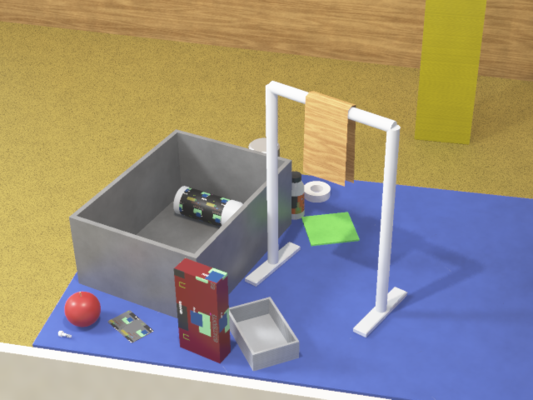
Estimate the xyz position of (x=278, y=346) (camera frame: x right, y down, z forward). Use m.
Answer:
(0.023, 0.274, 1.835)

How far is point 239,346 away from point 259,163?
464mm

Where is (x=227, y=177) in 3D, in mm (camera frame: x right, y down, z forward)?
(-89, -51, 2247)

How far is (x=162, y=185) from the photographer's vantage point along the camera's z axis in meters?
2.254

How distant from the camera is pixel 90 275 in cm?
203.3

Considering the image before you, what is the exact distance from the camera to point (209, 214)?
2195 millimetres

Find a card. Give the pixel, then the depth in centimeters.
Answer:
[130,326], 194.9 centimeters

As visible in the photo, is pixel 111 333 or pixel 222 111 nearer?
pixel 111 333

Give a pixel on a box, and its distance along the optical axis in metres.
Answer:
[202, 310], 1.805 metres

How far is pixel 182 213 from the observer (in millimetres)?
2237

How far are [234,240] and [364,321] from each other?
307 millimetres

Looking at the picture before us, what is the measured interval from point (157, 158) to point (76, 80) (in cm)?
241.6

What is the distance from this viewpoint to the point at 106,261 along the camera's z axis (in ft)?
6.511

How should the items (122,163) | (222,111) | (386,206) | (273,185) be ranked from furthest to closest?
(222,111) → (122,163) → (273,185) → (386,206)

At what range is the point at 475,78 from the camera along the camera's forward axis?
3802 mm

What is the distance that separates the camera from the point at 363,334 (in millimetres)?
1912

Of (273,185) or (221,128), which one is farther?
(221,128)

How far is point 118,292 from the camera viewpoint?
2.015m

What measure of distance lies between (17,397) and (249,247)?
57.8cm
